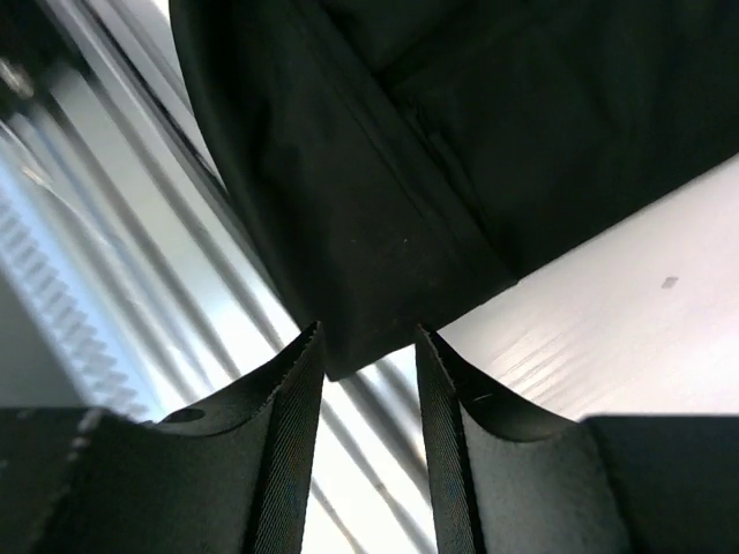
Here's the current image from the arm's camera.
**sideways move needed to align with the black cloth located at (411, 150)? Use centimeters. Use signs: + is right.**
2.2

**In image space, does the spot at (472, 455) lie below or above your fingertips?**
Below.

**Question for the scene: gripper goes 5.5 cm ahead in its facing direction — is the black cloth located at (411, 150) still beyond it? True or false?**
True.

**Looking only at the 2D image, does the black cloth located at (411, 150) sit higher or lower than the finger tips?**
Higher.

